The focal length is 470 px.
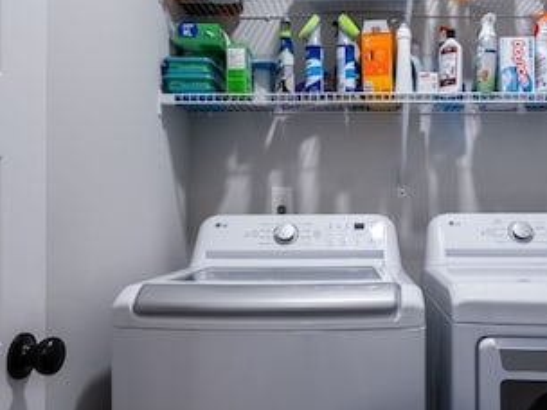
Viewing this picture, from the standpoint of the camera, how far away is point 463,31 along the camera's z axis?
172 centimetres

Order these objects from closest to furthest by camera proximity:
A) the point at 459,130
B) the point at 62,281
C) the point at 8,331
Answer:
1. the point at 8,331
2. the point at 62,281
3. the point at 459,130

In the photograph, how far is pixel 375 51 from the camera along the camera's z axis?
1.54 meters

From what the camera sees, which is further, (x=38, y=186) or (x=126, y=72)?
(x=126, y=72)

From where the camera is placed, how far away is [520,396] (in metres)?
0.88

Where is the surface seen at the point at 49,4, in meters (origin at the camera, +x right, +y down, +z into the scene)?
(-0.42, -0.39, 1.07)

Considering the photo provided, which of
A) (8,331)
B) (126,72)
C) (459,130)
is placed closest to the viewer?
(8,331)

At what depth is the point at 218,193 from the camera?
6.24 feet

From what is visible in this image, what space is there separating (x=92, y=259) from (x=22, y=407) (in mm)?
383

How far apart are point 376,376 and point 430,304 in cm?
40

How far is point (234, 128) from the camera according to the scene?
189cm

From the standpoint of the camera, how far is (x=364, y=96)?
153 centimetres

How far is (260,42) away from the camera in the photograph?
1874mm

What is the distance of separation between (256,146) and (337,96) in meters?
0.44

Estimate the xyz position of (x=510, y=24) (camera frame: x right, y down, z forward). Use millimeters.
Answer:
(900, -686, 1680)

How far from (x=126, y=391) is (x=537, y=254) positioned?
1.19 metres

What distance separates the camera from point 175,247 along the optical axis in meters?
1.76

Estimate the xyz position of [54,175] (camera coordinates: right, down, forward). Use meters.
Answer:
(-0.41, -0.05, 1.06)

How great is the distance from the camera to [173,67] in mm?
1660

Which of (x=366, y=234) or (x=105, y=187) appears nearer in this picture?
(x=105, y=187)

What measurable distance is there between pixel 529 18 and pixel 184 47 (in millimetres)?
1256

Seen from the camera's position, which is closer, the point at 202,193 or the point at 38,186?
the point at 38,186

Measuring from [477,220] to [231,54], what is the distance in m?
0.98
